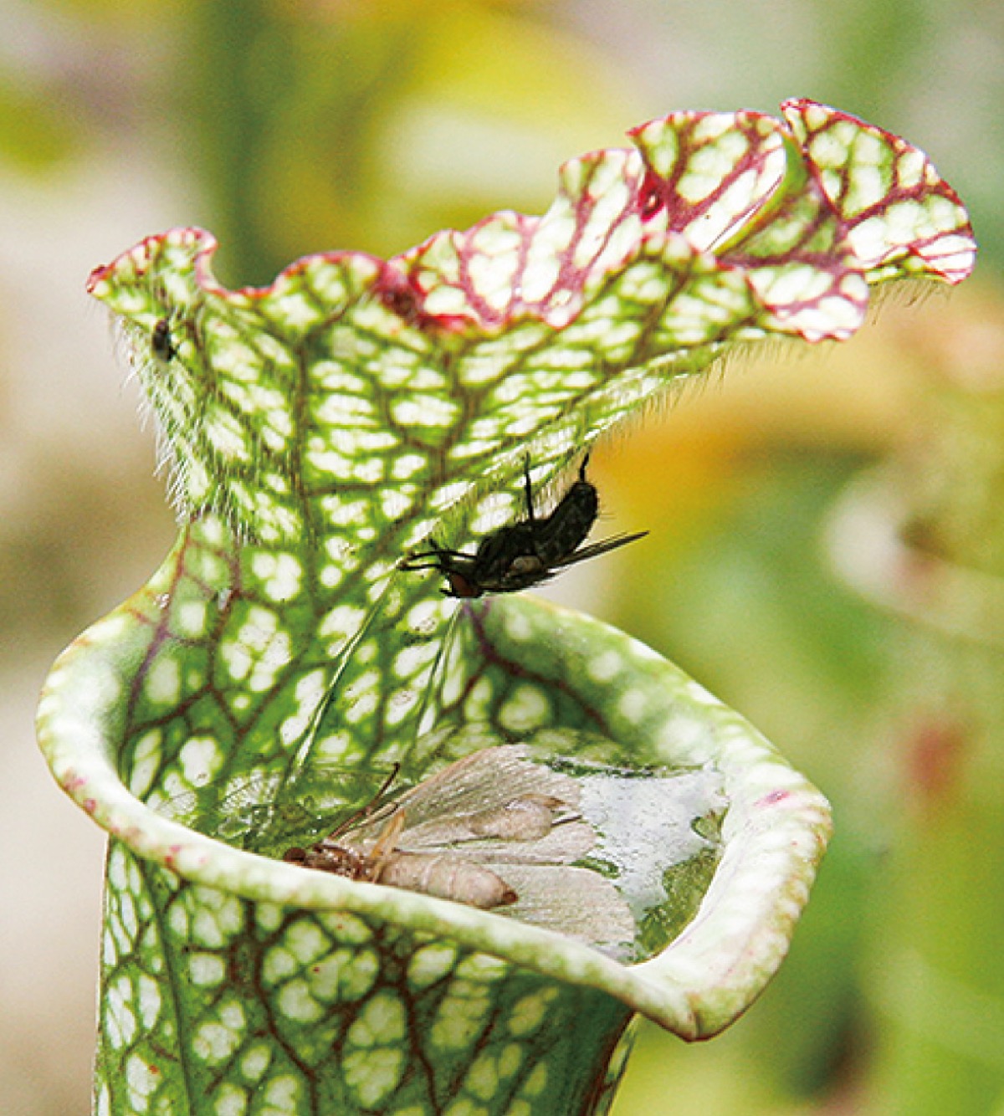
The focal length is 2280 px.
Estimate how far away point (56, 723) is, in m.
0.097
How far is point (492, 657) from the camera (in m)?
0.112
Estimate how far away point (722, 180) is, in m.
0.093
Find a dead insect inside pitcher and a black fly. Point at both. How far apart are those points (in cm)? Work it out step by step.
Dead insect inside pitcher: pixel (484, 845), depth ≈ 9.8 cm
Black fly: pixel (524, 547), depth ≈ 10.3 cm
Gap in the image plane ≈ 1.3 cm
Depth gap = 10.3 − 9.8 = 0.5 cm
Total distance = √(gap in the image plane² + depth gap²) = √(1.3² + 0.5²) = 1.4 cm
